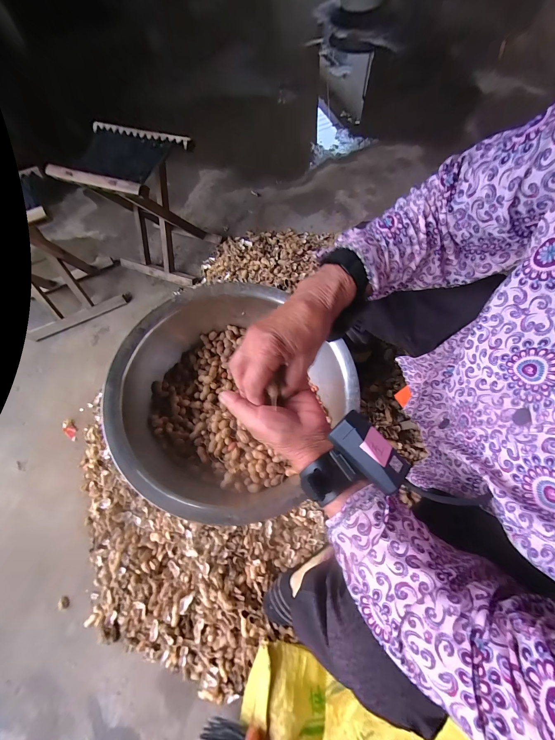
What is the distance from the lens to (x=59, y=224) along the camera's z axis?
1.104 meters

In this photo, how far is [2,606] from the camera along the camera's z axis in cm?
58.1

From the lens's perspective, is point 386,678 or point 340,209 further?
point 340,209

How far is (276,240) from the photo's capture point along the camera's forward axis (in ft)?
2.883

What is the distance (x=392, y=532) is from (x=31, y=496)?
0.855 metres

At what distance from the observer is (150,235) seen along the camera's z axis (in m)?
0.994

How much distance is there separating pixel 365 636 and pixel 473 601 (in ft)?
0.293

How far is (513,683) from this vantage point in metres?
0.142

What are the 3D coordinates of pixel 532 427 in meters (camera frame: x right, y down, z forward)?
(0.200, 0.045, 0.206)

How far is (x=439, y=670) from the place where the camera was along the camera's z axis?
0.162 meters

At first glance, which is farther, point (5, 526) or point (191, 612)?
point (5, 526)

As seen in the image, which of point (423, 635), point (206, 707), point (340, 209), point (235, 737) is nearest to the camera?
point (423, 635)

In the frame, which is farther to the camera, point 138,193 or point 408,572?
point 138,193

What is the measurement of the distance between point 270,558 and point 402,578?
476mm

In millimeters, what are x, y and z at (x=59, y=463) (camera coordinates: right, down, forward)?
(-573, 245, 691)

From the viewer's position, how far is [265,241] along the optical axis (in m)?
0.889

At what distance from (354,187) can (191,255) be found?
65.2 cm

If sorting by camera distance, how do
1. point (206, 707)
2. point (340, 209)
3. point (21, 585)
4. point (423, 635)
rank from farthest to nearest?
point (340, 209), point (21, 585), point (206, 707), point (423, 635)

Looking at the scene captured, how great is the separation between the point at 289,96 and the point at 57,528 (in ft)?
5.565

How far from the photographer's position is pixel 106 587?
1.894 ft

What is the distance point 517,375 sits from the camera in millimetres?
223

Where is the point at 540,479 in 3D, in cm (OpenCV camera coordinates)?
(19.5, 8.1, 19.5)

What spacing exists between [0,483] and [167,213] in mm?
850
